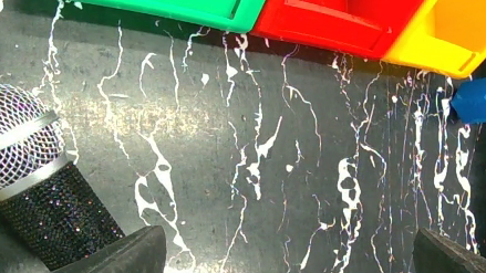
What is the Euclidean distance from the gripper fingertips to the black glitter microphone at pixel (48, 198) in cm? Round it. Reply in plain English.
12 centimetres away.

